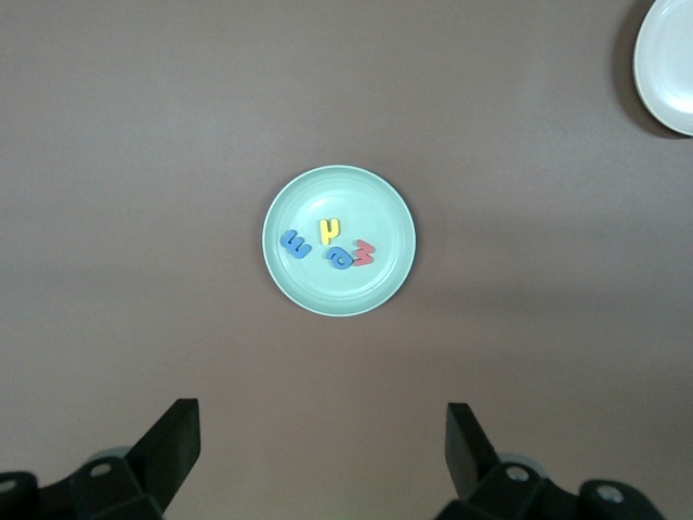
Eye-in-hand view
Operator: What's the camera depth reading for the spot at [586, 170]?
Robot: 55.1 centimetres
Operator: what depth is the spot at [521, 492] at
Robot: 9.8 centimetres
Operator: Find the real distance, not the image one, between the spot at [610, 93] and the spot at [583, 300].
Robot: 27.5 centimetres
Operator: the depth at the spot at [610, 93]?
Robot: 53.2 centimetres
